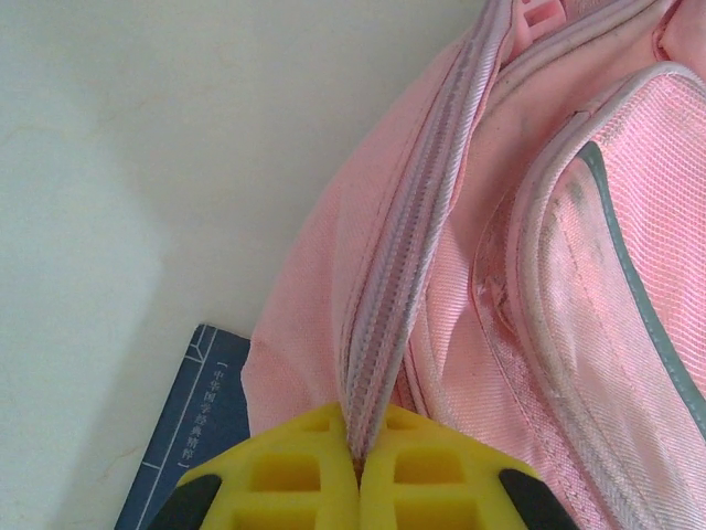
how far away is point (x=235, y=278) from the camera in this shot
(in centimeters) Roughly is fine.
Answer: 21 centimeters
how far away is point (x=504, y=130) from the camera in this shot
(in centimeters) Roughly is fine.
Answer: 15 centimeters
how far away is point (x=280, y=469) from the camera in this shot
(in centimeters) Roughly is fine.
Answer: 7 centimeters
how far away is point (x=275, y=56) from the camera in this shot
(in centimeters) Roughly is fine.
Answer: 23 centimeters
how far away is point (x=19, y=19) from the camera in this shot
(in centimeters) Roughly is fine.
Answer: 21 centimeters
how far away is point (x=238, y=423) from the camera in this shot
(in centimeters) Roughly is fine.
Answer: 20 centimeters
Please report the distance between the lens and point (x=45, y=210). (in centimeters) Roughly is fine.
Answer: 20 centimeters
